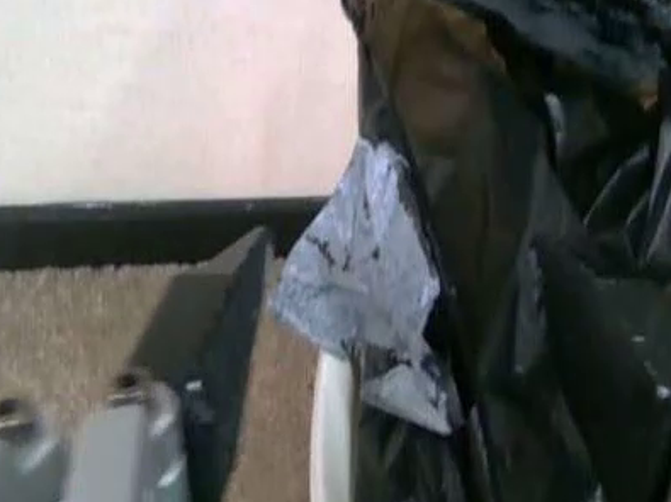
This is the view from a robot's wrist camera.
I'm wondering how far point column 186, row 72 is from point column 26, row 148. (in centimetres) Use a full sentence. The direct distance between point column 26, row 148 and point column 186, row 72 works out to 11.4 cm.
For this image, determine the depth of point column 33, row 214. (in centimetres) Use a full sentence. The estimated depth of point column 33, row 214 from the camera is 40.6 cm.
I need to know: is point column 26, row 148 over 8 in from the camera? yes
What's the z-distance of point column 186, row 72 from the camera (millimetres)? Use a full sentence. Point column 186, row 72 has a depth from the camera of 367 mm.
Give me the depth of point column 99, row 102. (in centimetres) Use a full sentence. Point column 99, row 102 lies at roughly 36.5 cm from the camera.
